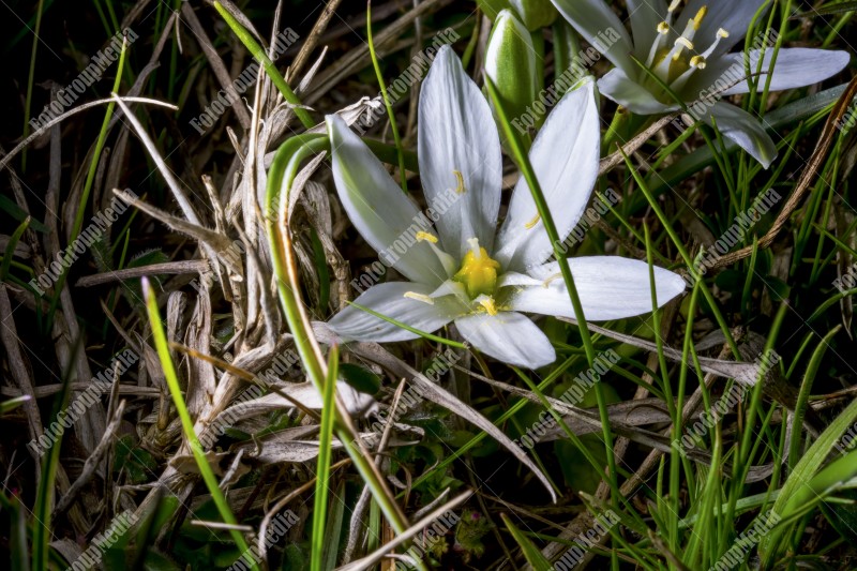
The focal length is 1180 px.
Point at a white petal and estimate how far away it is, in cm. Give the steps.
Location: (460, 152)
Edges: (445, 45), (462, 255)
Span in pixels = √((462 - 445)² + (255 - 45)²) = 211 px
Physical span ≈ 2.1 cm
Depth = focal length × physical span / span in pixels = 1180 × 2.1 / 211 = 11.7 cm
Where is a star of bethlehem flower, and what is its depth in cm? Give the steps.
Location: (471, 236)
Edges: (330, 136), (642, 313)
Span in pixels = √((642 - 330)² + (313 - 136)²) = 359 px
Physical span ≈ 3.5 cm
Depth = focal length × physical span / span in pixels = 1180 × 3.5 / 359 = 11.5 cm
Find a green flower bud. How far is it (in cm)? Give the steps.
Location: (512, 63)
Edges: (505, 10), (520, 115)
Span in pixels = √((520 - 505)² + (115 - 10)²) = 106 px
Physical span ≈ 1.1 cm
Depth = focal length × physical span / span in pixels = 1180 × 1.1 / 106 = 12.2 cm
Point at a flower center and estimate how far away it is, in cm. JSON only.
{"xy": [478, 271], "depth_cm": 11.8}
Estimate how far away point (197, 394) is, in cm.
11.3
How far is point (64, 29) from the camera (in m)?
0.137
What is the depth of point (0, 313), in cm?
12.1
